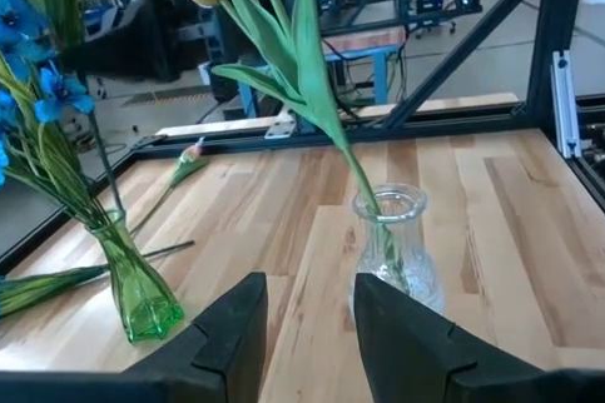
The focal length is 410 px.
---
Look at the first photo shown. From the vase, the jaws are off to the left as seen in the photo.
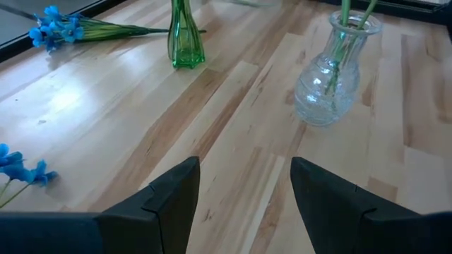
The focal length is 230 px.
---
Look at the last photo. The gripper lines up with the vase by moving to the right.
